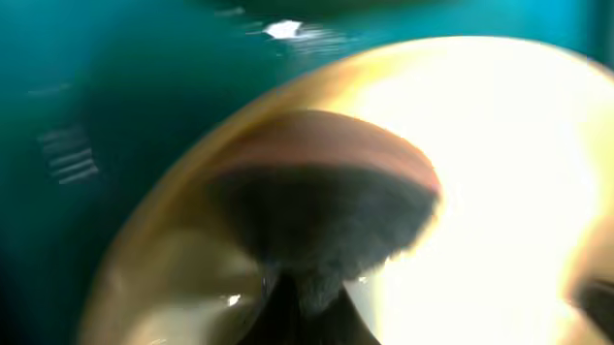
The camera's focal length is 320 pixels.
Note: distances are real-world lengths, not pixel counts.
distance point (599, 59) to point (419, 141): 6.9 cm
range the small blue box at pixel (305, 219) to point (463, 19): not visible
